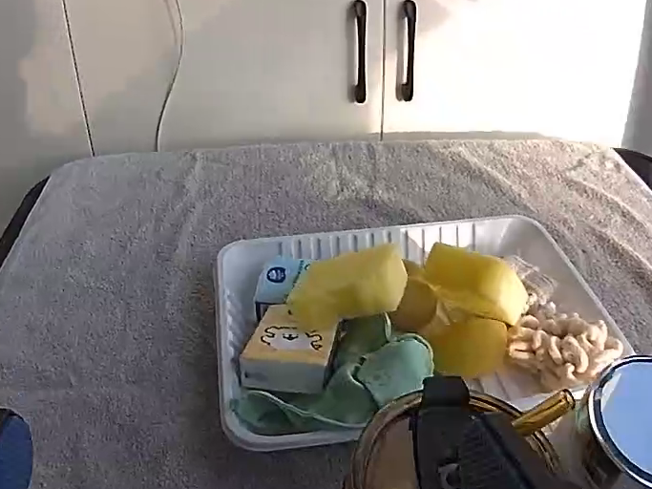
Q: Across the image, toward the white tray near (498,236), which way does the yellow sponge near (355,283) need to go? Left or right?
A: right
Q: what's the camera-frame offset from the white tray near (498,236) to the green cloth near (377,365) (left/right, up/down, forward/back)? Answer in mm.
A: 142 to the left, 77 down and 151 back
